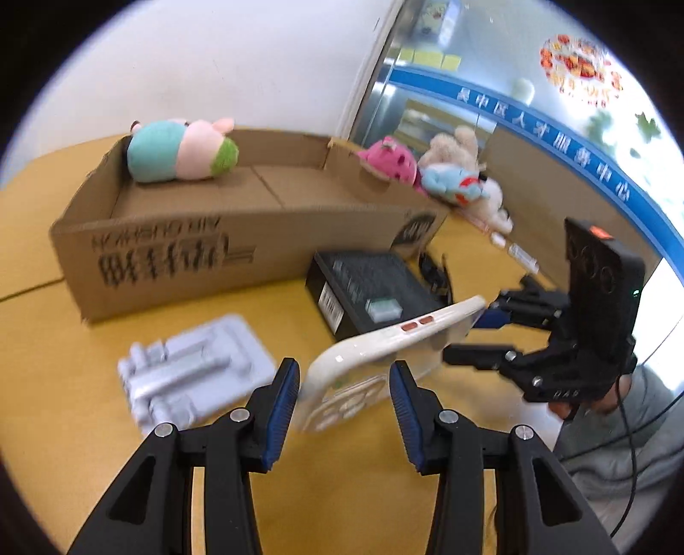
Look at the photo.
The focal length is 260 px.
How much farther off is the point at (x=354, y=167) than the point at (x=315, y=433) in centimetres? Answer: It's 30.6 centimetres farther away.
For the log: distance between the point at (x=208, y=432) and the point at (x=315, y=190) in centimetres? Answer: It comes to 43.0 centimetres.
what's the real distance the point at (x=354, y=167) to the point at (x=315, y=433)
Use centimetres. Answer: roughly 45.7 centimetres
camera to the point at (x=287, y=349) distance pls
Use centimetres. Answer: The depth is 19.9 centimetres.
